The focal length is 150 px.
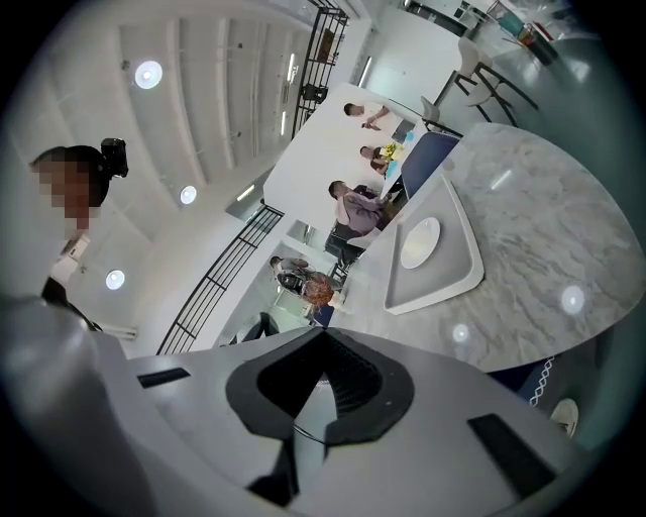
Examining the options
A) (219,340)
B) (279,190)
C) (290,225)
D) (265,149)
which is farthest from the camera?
(265,149)

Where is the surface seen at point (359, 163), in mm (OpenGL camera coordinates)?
(701, 1844, -2761)

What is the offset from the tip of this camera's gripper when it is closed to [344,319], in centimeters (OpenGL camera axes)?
(10.8, -27.8, -63.5)

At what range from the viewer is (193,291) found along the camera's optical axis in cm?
340.1

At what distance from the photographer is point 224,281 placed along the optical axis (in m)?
3.794

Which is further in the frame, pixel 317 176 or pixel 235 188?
pixel 235 188

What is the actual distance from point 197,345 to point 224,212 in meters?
4.205

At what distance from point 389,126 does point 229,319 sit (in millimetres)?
5311

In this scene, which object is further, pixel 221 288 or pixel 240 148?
pixel 240 148

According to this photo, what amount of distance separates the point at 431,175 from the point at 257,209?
18.626 ft

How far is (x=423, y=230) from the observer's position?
385 mm

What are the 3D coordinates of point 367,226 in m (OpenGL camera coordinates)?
(0.466, 0.305, -1.605)

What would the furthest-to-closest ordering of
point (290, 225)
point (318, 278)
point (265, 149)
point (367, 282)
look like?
point (265, 149)
point (290, 225)
point (318, 278)
point (367, 282)

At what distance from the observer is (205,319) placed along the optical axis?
3.239 m

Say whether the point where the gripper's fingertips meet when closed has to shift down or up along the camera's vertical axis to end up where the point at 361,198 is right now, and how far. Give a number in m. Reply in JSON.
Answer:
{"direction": "up", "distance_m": 0.671}

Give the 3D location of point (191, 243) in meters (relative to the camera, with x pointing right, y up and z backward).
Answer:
(-4.199, 0.347, -3.901)

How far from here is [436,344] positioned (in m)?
0.205

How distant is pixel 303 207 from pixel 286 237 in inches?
43.39

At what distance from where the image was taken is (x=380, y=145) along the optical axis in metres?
2.318

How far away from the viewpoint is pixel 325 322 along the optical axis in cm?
111.6

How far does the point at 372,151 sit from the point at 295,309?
5.731 m

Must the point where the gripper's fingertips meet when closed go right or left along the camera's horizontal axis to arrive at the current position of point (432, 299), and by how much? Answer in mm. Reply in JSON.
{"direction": "right", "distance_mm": 214}

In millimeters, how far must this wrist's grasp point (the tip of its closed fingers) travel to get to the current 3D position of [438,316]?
261

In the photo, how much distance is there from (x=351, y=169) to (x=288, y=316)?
5.454 metres

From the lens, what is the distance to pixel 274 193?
14.812ft

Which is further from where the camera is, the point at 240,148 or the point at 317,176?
the point at 240,148

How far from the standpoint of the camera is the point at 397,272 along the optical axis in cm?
44.2
